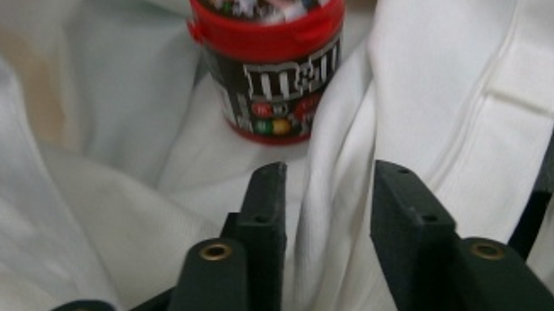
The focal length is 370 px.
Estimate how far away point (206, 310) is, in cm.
5.4
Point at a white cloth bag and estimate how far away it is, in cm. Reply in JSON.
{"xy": [457, 96], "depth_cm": 16.4}
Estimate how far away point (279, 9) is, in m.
0.135
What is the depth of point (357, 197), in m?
0.131
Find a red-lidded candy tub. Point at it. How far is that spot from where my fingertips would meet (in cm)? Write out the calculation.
Where the fingertips would meet: at (324, 196), depth ~ 11.4 cm
Red-lidded candy tub: at (267, 48), depth ~ 13.9 cm
Forward = object depth - fingertip depth = 13.9 - 11.4 = 2.5 cm
Right of the fingertips ~ -1.9 cm
Down from the fingertips ~ -5.4 cm
Total distance = sqrt(forward**2 + right**2 + down**2) = sqrt(2.5**2 + (-1.9)**2 + (-5.4)**2) = 6.2 cm
